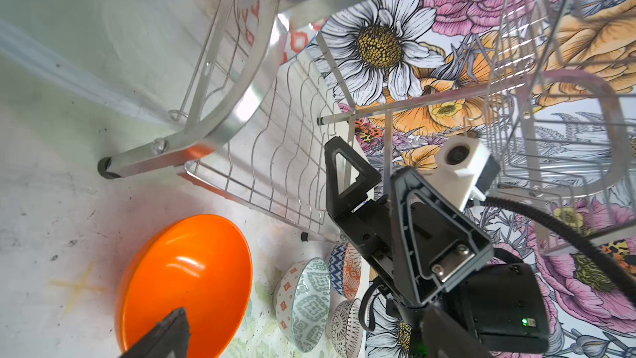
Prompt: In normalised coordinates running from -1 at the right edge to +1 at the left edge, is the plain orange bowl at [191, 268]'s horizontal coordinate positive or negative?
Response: Positive.

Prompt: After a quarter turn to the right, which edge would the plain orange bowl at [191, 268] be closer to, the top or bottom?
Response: Top.

